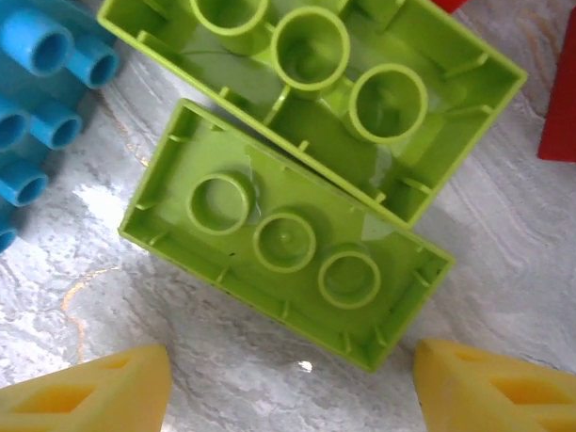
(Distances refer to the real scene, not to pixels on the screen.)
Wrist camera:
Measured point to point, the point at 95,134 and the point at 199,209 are 3.2 centimeters apart.
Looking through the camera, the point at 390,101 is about 7.5 centimeters away.
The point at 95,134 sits 8.7 centimeters from the camera.
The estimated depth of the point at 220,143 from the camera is 8.2 centimeters.
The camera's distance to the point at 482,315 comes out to 9.2 centimeters.
